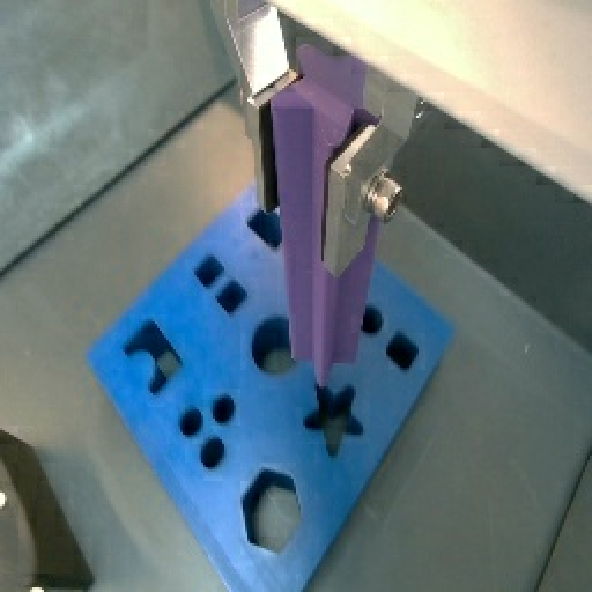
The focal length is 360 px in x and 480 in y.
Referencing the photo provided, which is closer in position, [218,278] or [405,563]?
[405,563]

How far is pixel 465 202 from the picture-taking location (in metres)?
0.36

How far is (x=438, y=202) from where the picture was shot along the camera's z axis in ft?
1.26

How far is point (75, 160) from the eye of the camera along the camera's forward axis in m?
0.44

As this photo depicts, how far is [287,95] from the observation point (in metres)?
0.13

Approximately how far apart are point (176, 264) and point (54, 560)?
0.653 ft

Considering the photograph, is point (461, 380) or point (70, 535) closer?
point (70, 535)

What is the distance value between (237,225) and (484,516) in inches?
11.57

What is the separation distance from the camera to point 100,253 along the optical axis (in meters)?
0.42

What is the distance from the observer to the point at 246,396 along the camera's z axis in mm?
292

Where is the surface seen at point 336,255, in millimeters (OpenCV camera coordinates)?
(17, -11, 129)

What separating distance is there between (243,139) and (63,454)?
0.34 metres

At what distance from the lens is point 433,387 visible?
33.7 cm

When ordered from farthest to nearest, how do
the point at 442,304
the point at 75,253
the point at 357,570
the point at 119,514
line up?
1. the point at 75,253
2. the point at 442,304
3. the point at 119,514
4. the point at 357,570

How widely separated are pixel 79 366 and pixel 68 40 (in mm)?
301

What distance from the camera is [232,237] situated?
0.36 metres

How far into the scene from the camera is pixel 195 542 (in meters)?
0.29

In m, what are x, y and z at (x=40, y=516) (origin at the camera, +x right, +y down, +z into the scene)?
(-0.190, 0.127, 0.273)

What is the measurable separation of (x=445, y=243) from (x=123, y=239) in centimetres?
37.2

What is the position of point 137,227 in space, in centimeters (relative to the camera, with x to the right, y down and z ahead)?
(-18.3, -6.2, 43.3)

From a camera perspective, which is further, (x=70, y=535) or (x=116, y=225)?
(x=116, y=225)

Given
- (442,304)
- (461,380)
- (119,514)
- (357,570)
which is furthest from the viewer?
(442,304)

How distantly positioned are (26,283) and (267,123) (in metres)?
0.40
